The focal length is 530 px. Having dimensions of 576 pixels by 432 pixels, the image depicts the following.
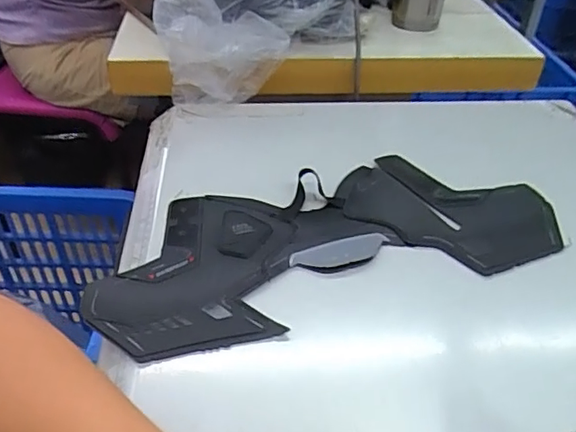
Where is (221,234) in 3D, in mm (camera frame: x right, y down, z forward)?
(-56, 16, 450)

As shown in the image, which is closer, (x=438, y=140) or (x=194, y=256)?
(x=194, y=256)

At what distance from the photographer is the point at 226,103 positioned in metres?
0.607

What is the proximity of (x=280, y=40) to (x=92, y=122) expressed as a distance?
2.158ft

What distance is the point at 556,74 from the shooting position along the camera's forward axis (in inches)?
43.31

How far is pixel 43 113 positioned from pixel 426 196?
36.28 inches

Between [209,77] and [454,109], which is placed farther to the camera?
[454,109]

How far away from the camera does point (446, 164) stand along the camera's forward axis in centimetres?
66.5

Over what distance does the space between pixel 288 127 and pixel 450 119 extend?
0.211 metres

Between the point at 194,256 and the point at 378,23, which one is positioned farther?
the point at 378,23

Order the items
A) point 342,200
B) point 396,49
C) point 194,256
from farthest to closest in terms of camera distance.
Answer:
1. point 396,49
2. point 342,200
3. point 194,256

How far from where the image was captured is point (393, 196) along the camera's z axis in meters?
0.498

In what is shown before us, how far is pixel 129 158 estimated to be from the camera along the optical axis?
115.6 cm

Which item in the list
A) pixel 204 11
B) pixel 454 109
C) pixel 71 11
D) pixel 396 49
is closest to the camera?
pixel 204 11

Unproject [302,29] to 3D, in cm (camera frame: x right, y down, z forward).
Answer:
(1.8, -23.1, 65.5)

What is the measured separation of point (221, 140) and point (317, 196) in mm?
139

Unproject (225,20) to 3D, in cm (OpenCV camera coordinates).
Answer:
(-7.0, -21.7, 58.6)

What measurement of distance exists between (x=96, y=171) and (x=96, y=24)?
1.058 ft

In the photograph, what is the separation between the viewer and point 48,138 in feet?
3.774

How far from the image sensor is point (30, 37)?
1020 millimetres

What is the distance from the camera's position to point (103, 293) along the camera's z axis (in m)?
0.399

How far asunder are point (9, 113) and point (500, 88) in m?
0.978

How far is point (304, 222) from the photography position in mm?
468
